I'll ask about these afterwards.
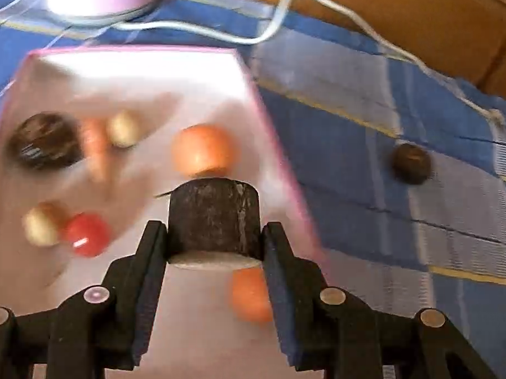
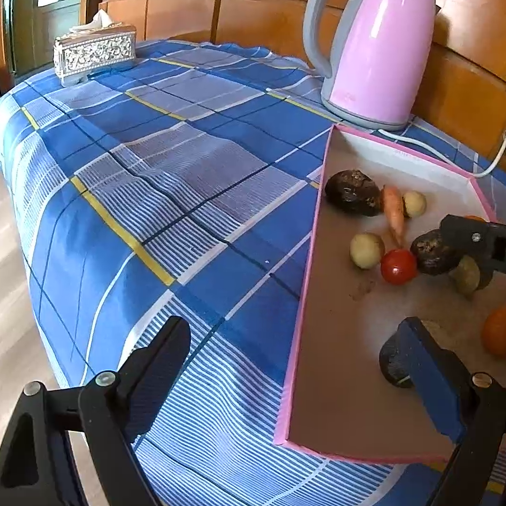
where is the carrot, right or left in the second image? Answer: Right
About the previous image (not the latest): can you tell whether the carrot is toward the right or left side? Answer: Left
